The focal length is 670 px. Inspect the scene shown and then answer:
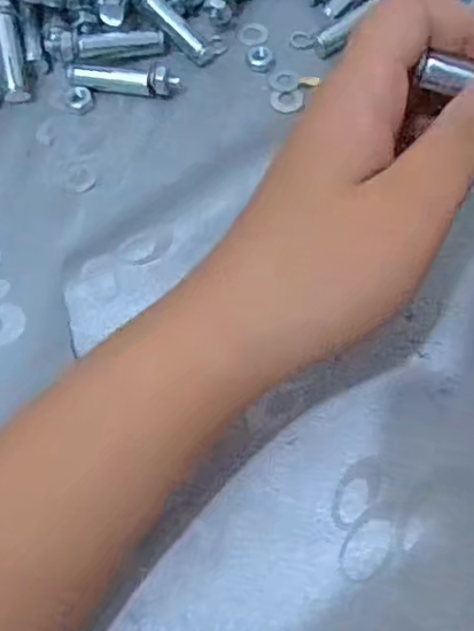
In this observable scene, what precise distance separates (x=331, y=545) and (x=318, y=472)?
0.084 feet

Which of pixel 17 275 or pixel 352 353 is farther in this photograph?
pixel 17 275

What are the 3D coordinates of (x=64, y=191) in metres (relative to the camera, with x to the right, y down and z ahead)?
(-0.079, -0.058, 0.312)

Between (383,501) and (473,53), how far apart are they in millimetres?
157

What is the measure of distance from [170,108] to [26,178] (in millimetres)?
76

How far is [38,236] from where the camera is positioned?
30.1 cm

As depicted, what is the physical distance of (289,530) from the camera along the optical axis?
0.248 metres

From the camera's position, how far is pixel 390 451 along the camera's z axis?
9.96 inches

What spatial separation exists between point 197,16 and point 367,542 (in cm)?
26.3

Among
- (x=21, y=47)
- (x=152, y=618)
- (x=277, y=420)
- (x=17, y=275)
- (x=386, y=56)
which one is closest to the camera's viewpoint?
(x=386, y=56)

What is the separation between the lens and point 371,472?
252 mm

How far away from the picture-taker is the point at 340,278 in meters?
0.174

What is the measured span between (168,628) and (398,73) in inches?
7.56

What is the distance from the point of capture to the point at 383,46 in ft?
0.570

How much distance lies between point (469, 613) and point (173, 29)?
0.283 meters

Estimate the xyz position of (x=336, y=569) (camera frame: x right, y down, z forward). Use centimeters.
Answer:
(3.6, 9.0, 24.3)

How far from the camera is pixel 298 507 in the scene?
250mm

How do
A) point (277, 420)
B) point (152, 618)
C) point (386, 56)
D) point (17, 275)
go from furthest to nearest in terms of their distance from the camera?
point (17, 275)
point (277, 420)
point (152, 618)
point (386, 56)

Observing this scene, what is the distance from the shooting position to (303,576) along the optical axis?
24.3 centimetres

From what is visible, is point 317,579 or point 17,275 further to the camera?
point 17,275

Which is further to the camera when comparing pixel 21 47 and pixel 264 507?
pixel 21 47

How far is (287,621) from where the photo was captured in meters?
0.239

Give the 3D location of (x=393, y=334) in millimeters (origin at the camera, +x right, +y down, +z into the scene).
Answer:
(63, 8, 267)
